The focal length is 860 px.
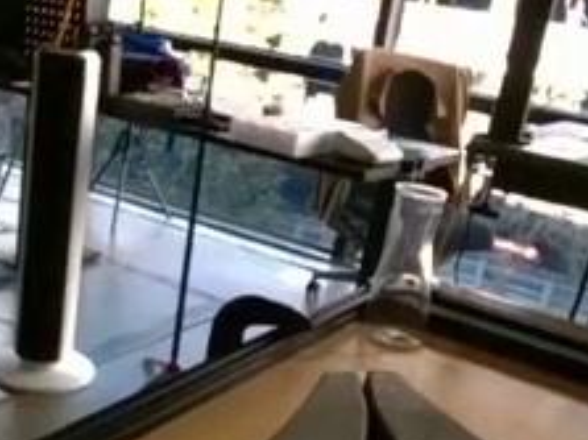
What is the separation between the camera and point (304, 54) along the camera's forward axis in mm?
3695

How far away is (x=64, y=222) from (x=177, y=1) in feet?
5.72

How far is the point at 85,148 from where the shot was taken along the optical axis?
2315mm

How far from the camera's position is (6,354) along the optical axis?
2512mm

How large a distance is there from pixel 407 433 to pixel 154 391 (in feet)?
1.69

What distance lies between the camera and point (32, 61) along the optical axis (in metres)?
2.28

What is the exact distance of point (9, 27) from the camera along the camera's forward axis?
2538 millimetres

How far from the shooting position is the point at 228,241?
375.8cm

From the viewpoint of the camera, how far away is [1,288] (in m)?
3.00

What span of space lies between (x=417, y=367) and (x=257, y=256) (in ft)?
9.62

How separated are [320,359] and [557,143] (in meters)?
0.69

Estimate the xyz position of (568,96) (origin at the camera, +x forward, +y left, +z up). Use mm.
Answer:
(3272, -1037, 465)

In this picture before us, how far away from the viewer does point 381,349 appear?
763mm

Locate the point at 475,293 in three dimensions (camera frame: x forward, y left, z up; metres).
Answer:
(0.921, -0.195, -0.081)

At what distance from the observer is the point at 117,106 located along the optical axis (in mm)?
2429

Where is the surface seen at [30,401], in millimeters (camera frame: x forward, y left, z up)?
(2275, 714, -494)
